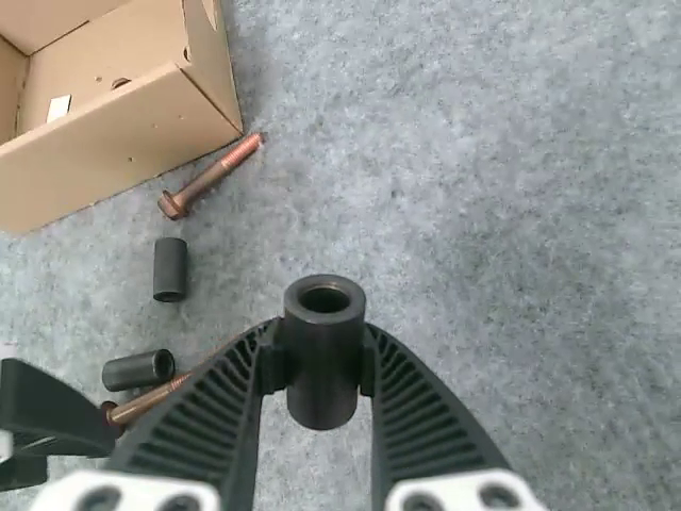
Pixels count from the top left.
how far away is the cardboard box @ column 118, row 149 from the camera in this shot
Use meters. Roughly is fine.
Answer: 0.28 meters.
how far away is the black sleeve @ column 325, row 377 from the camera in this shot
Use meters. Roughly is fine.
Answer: 0.12 meters.
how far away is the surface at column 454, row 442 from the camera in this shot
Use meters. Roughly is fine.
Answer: 0.09 meters.
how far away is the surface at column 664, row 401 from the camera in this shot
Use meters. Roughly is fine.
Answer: 0.19 meters.
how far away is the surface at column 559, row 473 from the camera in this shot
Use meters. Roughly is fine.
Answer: 0.19 meters.
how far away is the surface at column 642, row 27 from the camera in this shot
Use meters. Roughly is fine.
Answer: 0.25 meters.
